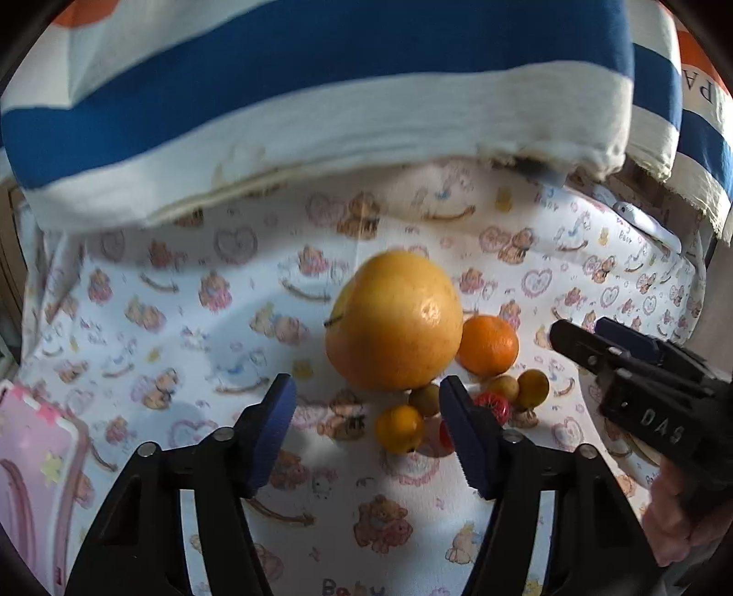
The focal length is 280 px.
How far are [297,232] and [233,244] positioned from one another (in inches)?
2.01

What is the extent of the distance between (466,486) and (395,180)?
0.20m

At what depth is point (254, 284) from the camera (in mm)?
212

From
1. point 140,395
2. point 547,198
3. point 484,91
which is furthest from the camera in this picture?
point 547,198

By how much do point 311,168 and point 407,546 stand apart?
191mm

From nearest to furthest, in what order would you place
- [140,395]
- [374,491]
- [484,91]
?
[484,91] < [374,491] < [140,395]

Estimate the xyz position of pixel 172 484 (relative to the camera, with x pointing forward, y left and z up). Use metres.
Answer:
(0.055, 0.056, -0.052)

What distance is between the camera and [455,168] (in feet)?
0.56

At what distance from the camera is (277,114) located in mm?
102

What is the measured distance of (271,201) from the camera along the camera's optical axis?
7.11 inches

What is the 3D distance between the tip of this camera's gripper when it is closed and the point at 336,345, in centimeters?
2.9

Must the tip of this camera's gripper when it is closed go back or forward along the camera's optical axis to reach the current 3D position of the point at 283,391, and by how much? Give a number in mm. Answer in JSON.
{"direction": "back", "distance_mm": 28}

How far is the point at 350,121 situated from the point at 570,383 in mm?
268

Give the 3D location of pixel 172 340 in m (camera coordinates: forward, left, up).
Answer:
(0.194, 0.162, -0.029)

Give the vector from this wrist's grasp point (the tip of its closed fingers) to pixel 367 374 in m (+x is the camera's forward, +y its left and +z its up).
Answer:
(0.011, -0.002, 0.000)

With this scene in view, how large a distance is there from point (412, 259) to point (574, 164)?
100mm

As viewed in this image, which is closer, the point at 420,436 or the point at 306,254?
the point at 420,436

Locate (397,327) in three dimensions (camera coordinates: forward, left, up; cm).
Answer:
(13.2, -1.5, -1.0)

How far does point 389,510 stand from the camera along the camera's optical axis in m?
0.12

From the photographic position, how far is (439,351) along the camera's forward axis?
14.2cm

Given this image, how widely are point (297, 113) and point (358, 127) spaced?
0.03 metres

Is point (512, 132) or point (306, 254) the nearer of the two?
point (512, 132)

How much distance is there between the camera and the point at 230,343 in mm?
201

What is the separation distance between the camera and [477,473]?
2.64 inches

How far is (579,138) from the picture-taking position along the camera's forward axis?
0.239 ft

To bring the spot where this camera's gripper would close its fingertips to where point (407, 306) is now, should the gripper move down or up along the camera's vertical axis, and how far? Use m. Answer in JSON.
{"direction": "up", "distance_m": 0.035}

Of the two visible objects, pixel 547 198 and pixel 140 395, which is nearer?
pixel 140 395
